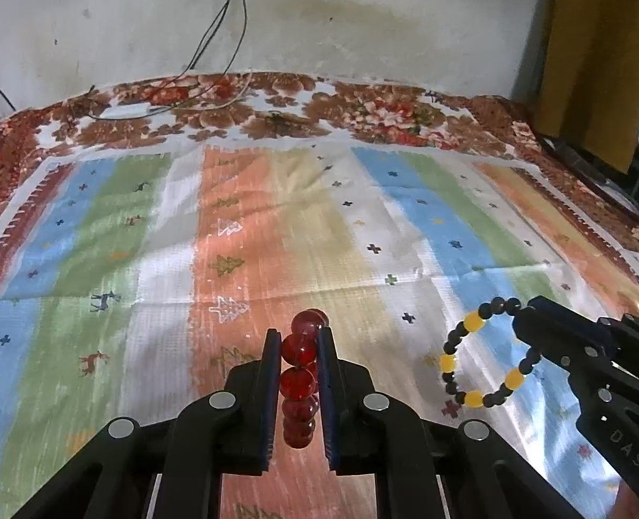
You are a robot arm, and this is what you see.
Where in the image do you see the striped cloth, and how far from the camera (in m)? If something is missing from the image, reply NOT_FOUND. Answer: x=346, y=239, 0.44 m
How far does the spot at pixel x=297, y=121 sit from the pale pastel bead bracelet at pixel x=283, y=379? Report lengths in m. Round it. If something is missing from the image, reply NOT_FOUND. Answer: NOT_FOUND
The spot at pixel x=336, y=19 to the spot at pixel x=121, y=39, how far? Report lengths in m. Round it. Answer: 0.66 m
